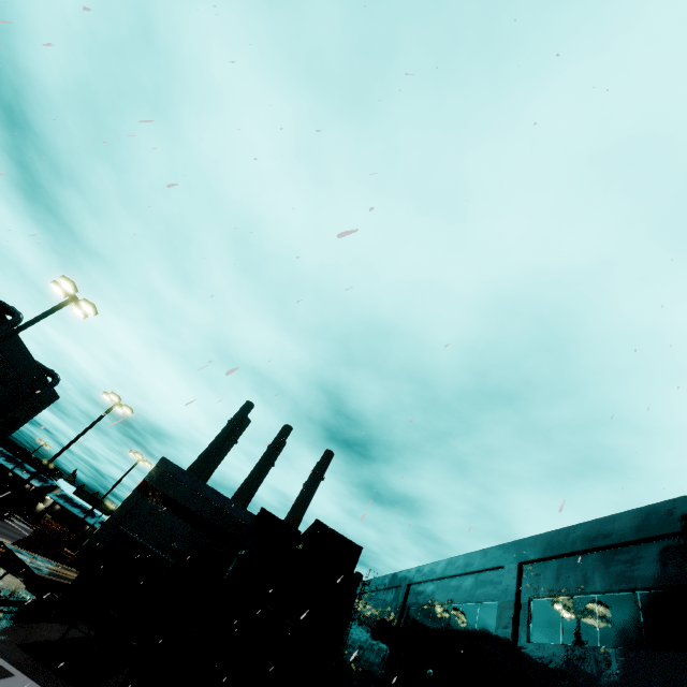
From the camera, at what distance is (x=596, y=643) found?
10461 millimetres

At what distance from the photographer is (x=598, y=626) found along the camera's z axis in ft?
34.9

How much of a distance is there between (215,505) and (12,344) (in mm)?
34019

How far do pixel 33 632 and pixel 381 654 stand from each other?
18558 mm

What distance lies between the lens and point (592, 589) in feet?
37.2

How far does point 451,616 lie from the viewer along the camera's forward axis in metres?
17.5

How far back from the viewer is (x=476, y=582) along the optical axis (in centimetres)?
1694

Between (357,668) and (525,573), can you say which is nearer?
(525,573)

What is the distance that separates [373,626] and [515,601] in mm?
15709

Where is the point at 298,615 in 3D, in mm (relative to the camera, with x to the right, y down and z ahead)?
(-1705, 10416, 13148)

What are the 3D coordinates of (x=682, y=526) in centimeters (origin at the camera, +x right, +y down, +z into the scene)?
(956, 517, 970)

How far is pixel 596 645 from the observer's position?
411 inches

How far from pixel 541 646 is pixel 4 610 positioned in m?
20.1

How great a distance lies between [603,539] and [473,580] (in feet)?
26.0

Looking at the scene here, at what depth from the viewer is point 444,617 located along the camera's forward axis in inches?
706

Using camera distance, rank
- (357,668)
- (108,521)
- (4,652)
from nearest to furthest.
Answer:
(4,652) → (357,668) → (108,521)

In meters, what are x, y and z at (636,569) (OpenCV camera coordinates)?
(8.88, 6.86, 10.43)

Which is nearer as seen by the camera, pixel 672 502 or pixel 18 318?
pixel 672 502

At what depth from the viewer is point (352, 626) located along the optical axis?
92.7 feet

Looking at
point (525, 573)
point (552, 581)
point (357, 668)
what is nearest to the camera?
point (552, 581)

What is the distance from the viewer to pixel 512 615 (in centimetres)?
1350

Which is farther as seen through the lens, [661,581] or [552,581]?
[552,581]

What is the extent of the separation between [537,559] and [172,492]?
30195 mm
